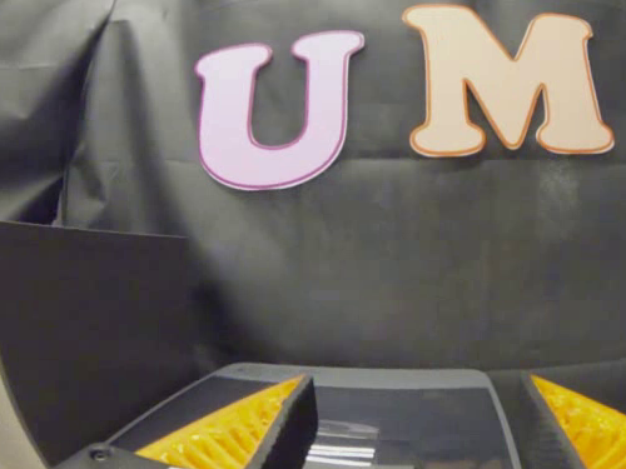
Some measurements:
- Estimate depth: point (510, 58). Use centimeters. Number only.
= 40.8
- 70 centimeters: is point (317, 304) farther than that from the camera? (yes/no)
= No
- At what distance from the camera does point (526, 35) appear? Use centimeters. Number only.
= 40.0
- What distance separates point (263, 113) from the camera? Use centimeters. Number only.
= 50.4
